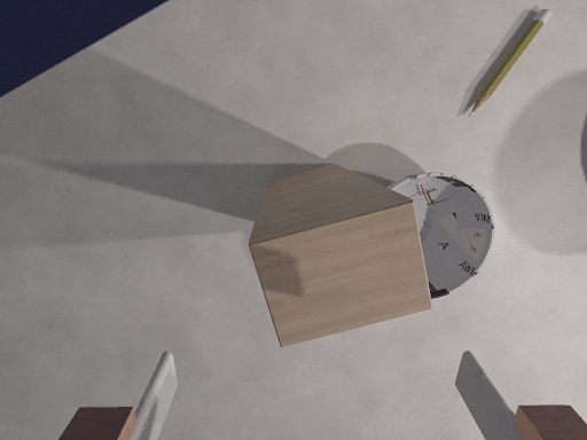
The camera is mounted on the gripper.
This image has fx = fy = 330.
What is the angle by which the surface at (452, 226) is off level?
45 degrees
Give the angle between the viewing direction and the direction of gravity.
14 degrees
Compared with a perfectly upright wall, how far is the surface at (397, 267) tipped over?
90 degrees
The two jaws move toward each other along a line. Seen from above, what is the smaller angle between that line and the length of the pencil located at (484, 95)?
57 degrees
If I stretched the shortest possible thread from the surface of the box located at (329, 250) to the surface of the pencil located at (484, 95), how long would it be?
14 cm
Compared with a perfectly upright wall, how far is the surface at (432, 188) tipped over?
42 degrees
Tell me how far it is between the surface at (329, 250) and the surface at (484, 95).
27 cm
